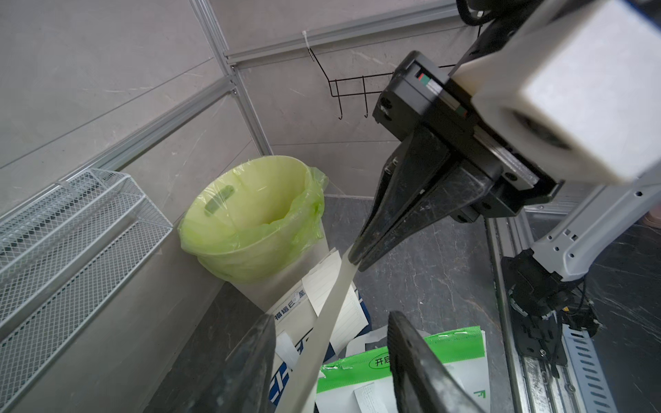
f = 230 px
hand lateral shift for the lined white receipt @ <317, 281> ... 0.02 meters to the left
vertical TCP jog to the green oval label @ <379, 362> in wrist frame ... 0.17 meters down
the green oval label @ <379, 362> forward offset from the jaw tips along the tool axis ... 0.08 meters
lateral move to align with the green oval label @ <379, 362> ... 0.05 meters to the right
